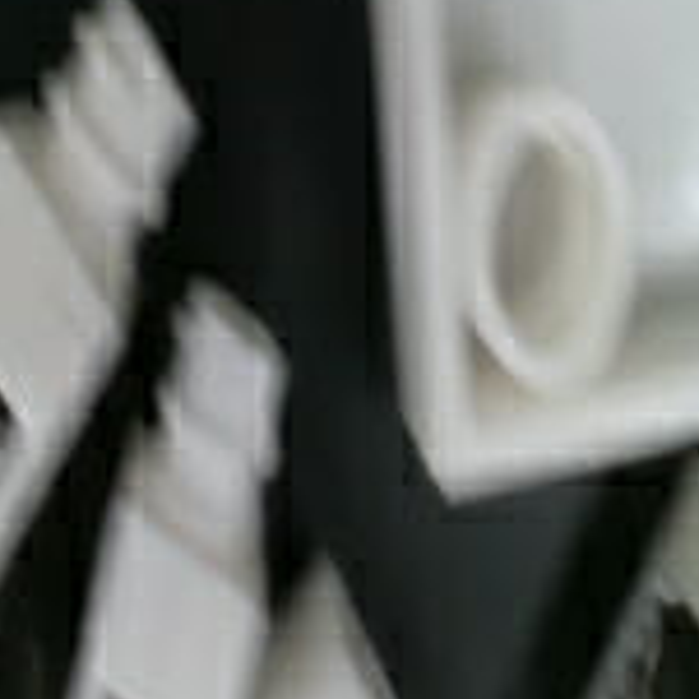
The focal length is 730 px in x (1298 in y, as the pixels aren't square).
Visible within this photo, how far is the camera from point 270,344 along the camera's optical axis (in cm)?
17.4

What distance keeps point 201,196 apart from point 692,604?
12.7 cm

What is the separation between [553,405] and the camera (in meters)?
0.15

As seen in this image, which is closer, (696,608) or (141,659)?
(141,659)

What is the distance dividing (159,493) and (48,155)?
0.04 meters

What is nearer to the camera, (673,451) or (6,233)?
(6,233)

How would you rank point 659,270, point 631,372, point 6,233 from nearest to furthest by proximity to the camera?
point 6,233 < point 631,372 < point 659,270

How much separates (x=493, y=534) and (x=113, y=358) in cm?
9.7

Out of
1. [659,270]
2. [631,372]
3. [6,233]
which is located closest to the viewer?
[6,233]

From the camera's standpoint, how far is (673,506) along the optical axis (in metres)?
0.19

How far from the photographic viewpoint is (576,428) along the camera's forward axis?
15.2 centimetres

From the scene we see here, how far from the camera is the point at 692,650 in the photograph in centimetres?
8.1

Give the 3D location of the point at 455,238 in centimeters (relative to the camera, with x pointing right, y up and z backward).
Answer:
(2.1, 1.3, -14.8)

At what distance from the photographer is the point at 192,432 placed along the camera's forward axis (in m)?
0.15

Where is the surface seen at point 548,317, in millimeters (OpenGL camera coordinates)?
(43, 4, -162)

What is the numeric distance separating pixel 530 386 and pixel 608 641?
6.2 centimetres

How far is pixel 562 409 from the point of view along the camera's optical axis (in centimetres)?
15.2

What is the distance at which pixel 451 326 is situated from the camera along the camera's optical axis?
147 millimetres

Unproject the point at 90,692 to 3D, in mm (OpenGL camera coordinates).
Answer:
(-53, -39, -148)

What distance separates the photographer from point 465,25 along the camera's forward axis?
0.558ft

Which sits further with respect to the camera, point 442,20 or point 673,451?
point 673,451

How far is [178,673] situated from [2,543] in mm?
38
